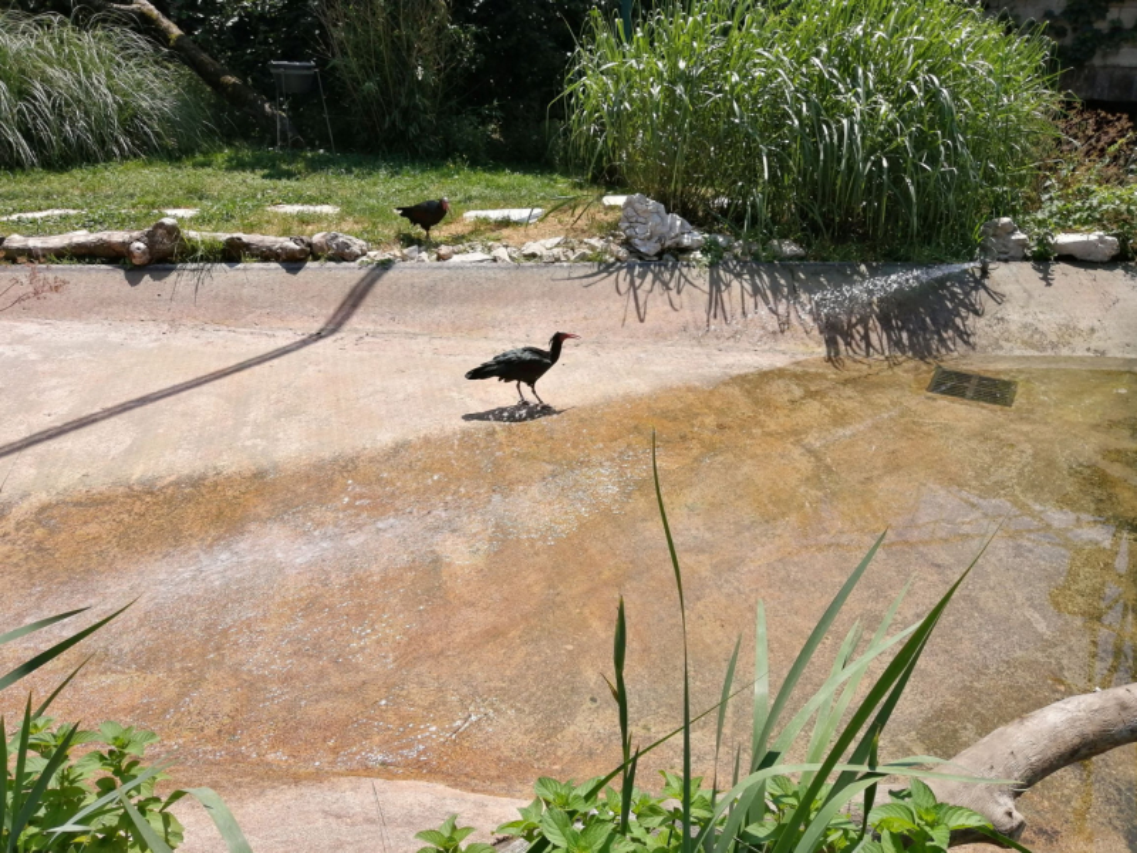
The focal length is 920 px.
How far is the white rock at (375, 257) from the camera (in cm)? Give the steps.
Edges: (357, 258), (399, 258)
Physical size ≈ 30.5 cm
Apparent size = 399 - 357 = 42 px
Depth = focal length · physical size / apparent size = 920 · 30.5 / 42 = 668.1 cm
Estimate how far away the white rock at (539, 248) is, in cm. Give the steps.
Edges: (520, 249), (562, 243)
Physical size ≈ 31.6 cm
Apparent size = √((562 - 520)² + (249 - 243)²) = 42 px
Depth = focal length · physical size / apparent size = 920 · 31.6 / 42 = 692.2 cm
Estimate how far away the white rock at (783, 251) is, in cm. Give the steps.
Edges: (766, 250), (806, 251)
Physical size ≈ 29.9 cm
Apparent size = √((806 - 766)² + (251 - 250)²) = 40 px
Depth = focal length · physical size / apparent size = 920 · 29.9 / 40 = 687.7 cm
